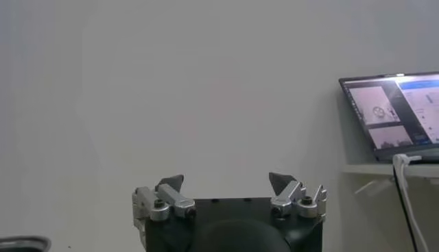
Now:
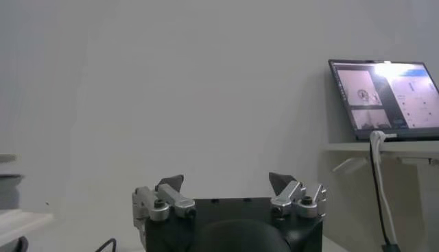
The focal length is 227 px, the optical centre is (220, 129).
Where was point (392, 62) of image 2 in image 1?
[405, 75]
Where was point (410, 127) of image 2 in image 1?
[433, 142]
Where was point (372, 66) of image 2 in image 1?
[385, 81]
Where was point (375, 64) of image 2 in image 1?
[388, 78]
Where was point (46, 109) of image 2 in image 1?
[65, 152]
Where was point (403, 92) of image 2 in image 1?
[421, 105]
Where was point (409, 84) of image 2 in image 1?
[427, 96]
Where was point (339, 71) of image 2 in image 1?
[351, 90]
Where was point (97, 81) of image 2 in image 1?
[112, 121]
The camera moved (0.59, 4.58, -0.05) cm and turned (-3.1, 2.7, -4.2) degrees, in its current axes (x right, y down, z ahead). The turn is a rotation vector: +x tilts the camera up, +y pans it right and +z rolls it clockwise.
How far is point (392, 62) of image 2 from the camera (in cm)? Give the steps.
Same point in image 1: (405, 75)
Lens distortion: small
Corrected for the turn = (405, 75) rotated by (3.1, -2.7, 4.2) degrees = (394, 77)
Parallax in y = 77 - 62 = 15 px
Pixels from centre = 77 - 129 = -52 px
Depth = (focal length * move down - pixels from centre * move ahead) / parallax = (227 * 4.58 - (-52) * (-0.05)) / 15 = (1039.66 - 2.6) / 15 = 1037.06 / 15 = 69.1 cm
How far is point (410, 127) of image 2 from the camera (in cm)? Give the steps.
Same point in image 1: (433, 142)
Lens distortion: small
Corrected for the turn = (433, 142) rotated by (3.1, -2.7, 4.2) degrees = (412, 144)
Parallax in y = 144 - 127 = 17 px
Pixels from centre = 144 - 129 = 15 px
Depth = (focal length * move down - pixels from centre * move ahead) / parallax = (227 * 4.58 - 15 * (-0.05)) / 17 = (1039.66 - (-0.75)) / 17 = 1040.41 / 17 = 61.2 cm
